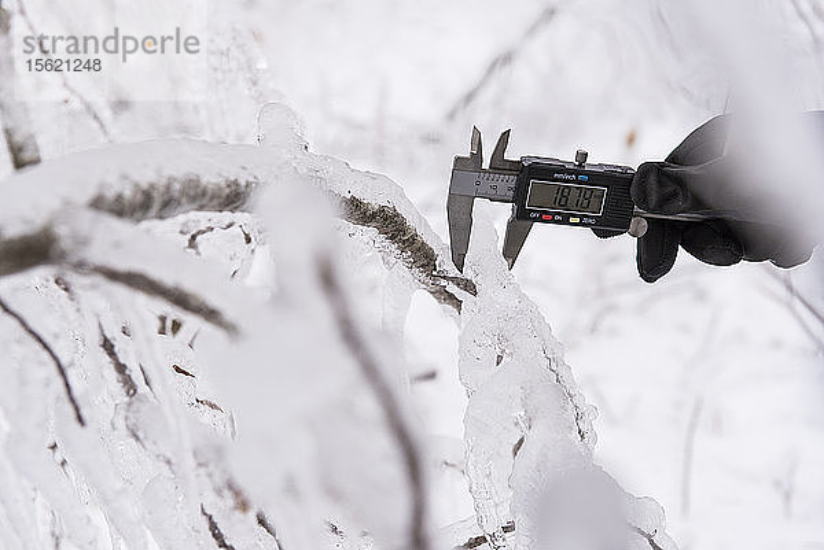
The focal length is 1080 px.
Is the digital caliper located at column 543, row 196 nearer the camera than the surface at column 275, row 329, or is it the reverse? The surface at column 275, row 329.
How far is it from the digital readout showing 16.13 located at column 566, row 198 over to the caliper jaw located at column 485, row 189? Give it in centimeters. ~4.4 cm.
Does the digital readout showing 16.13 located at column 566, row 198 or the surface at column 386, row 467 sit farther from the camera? The digital readout showing 16.13 located at column 566, row 198.
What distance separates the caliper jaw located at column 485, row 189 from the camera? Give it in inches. ~22.2 in.
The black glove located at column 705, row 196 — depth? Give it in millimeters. ~553 mm.
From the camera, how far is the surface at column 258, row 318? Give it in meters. ~0.311 m.
